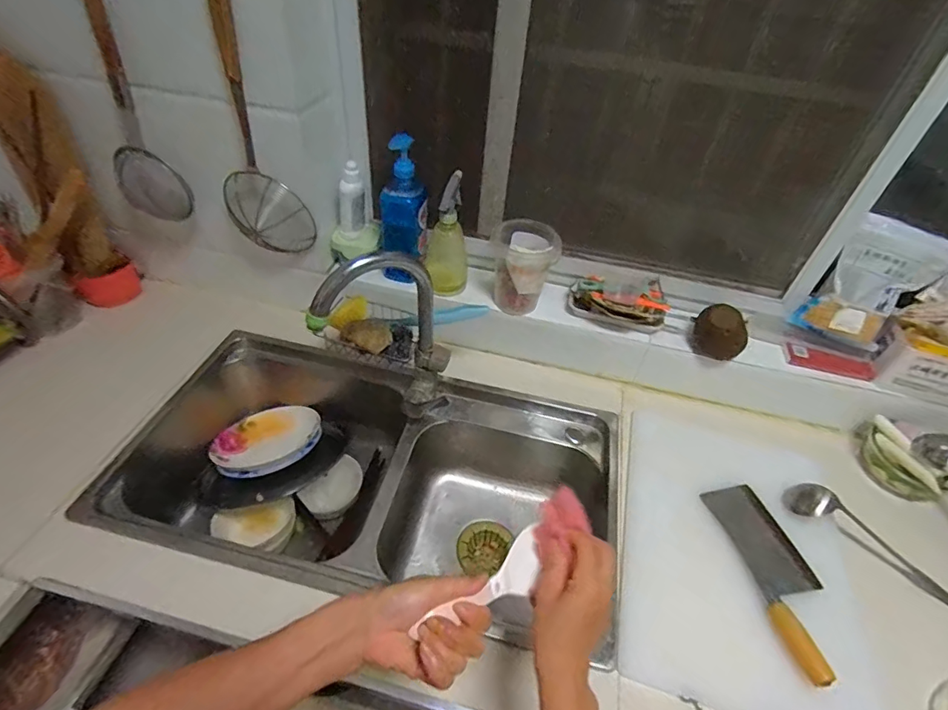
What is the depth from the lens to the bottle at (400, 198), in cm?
87.1
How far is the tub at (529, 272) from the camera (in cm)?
88.7
